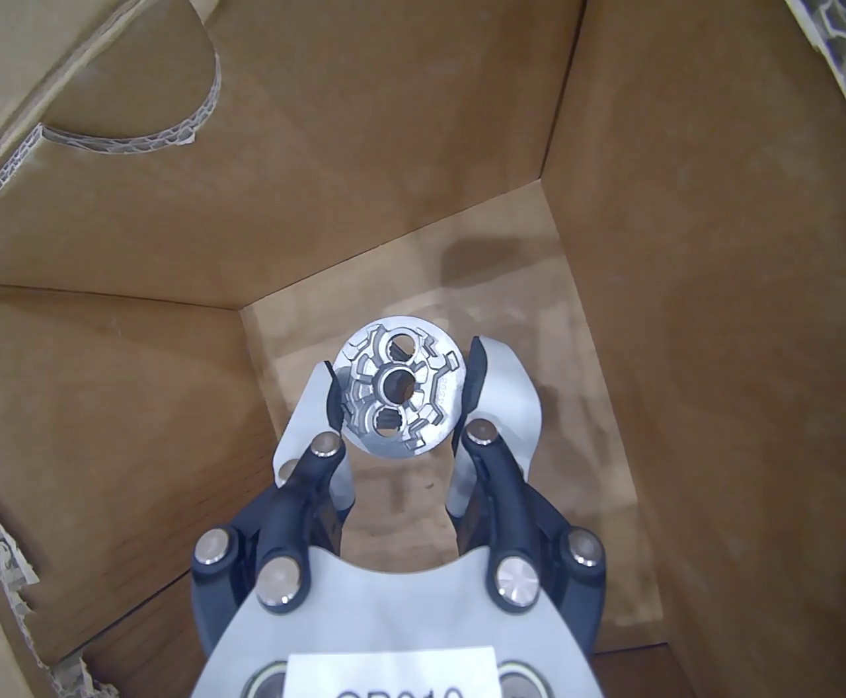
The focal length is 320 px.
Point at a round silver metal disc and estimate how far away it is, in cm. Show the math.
Location: (400, 369)
Edge pixels: (391, 317), (413, 456)
Size in the image = sqrt((413 - 391)**2 + (456 - 317)**2) = 141 px
True size ~ 5.2 cm
Distance from the camera = focal length * true size / size in the image = 320 * 5.2 / 141 = 11.8 cm
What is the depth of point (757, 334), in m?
0.06
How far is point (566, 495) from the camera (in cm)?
18.5
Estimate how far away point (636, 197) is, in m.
0.09
